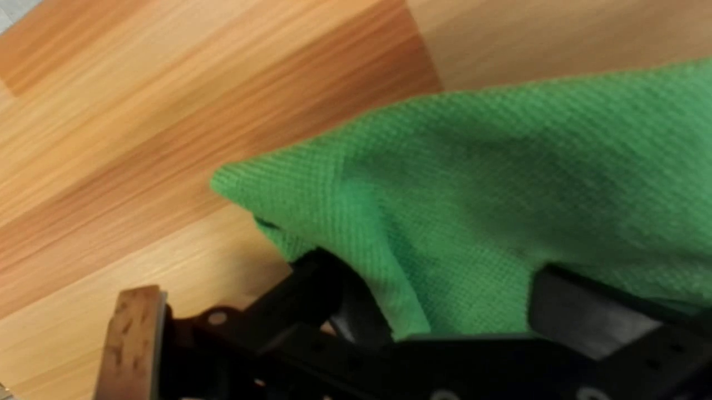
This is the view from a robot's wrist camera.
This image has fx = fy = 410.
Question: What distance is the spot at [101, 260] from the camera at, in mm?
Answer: Roughly 169 millimeters.

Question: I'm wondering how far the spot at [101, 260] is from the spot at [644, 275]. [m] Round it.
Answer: I'd say 0.20 meters.

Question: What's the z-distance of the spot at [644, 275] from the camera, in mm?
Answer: Its depth is about 123 millimeters.

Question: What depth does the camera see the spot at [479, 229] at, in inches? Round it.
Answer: Approximately 5 inches.

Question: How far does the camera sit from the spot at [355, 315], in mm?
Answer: Depth: 146 millimeters.

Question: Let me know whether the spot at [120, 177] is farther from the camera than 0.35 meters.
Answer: nope

